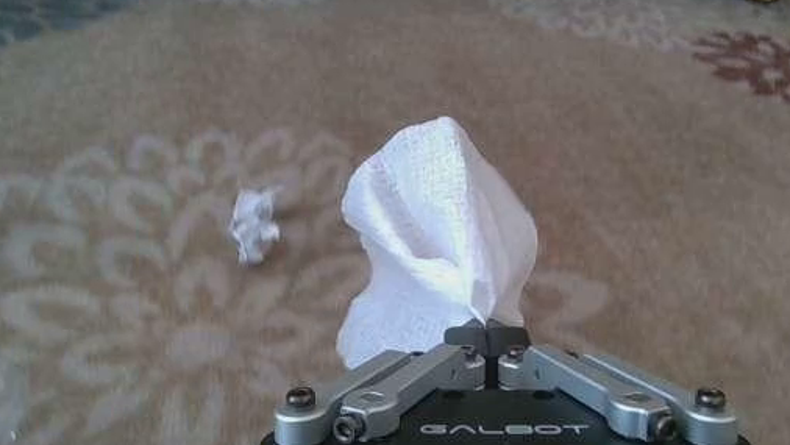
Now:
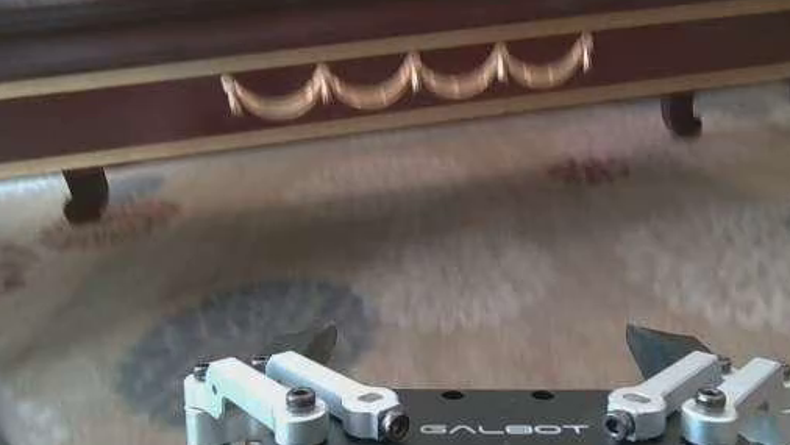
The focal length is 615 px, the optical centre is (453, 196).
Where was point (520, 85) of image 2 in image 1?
out of view
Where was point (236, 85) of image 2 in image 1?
out of view
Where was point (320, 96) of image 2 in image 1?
out of view
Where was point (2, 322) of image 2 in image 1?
out of view
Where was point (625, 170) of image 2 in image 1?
out of view
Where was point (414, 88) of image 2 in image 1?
out of view
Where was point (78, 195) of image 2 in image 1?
out of view
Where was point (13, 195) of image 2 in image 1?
out of view
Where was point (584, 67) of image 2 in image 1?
out of view
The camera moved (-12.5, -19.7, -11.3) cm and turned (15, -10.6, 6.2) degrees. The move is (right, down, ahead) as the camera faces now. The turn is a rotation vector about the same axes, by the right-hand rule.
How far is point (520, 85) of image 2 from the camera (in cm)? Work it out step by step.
Same point in image 1: out of view, so can't triangulate
Estimated depth ≈ 77.7 cm
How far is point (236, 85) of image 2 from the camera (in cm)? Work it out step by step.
Same point in image 1: out of view, so can't triangulate
Estimated depth ≈ 72.0 cm
